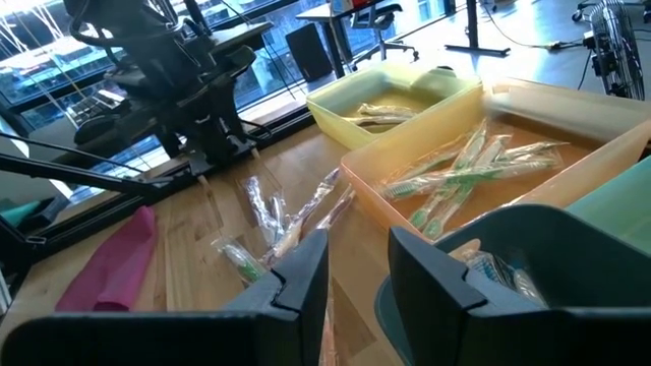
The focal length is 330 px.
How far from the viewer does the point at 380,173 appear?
41.4 cm

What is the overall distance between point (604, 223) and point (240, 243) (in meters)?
0.371

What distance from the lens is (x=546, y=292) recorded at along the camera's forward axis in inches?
8.80

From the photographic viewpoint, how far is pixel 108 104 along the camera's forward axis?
96.9 cm

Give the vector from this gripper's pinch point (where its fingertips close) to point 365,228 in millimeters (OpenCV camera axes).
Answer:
(27, 34, 265)

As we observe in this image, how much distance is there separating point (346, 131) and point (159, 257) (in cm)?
31.8

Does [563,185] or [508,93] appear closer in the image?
[563,185]

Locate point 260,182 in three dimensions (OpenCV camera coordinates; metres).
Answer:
(-0.115, 0.000, 0.532)

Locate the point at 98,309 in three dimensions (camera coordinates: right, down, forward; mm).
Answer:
(-281, 153, 392)

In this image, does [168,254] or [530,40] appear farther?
[530,40]

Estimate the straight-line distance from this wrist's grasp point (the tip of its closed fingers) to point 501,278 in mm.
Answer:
153

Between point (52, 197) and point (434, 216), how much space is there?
3511 millimetres

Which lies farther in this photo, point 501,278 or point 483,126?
point 483,126

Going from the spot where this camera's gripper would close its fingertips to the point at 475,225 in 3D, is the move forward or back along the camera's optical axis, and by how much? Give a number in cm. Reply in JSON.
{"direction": "forward", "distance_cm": 12.3}

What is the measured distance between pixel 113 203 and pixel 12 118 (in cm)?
320.4

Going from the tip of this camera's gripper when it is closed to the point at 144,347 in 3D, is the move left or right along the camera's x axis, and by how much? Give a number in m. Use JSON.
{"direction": "left", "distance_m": 0.031}

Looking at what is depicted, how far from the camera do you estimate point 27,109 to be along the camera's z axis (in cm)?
278.8

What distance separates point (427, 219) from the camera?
34.1 centimetres

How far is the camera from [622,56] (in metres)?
1.425

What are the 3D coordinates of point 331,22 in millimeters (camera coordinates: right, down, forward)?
(-8, -1084, 2231)

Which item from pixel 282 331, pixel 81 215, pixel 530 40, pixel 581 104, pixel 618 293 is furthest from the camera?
pixel 530 40

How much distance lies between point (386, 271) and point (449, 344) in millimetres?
262

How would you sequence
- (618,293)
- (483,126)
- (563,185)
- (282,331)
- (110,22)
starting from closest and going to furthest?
(282,331), (618,293), (563,185), (110,22), (483,126)

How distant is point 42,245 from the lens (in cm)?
53.8

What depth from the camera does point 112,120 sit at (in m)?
0.871

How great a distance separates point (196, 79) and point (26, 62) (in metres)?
3.368

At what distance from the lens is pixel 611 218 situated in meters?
0.249
